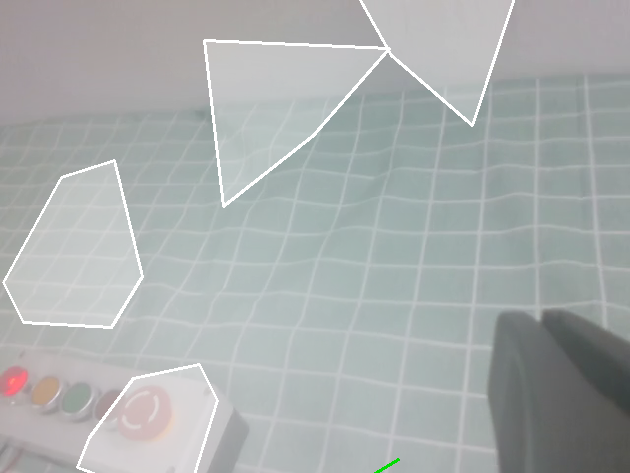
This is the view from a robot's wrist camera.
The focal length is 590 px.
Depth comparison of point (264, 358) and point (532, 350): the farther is point (264, 358).
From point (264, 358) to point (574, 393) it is 42 cm.
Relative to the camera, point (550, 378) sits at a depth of 7 cm.
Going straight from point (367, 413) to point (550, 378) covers 37 cm.
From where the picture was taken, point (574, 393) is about 7 cm away.
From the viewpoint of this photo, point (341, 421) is 43 cm away.
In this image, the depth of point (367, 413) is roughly 43 cm.
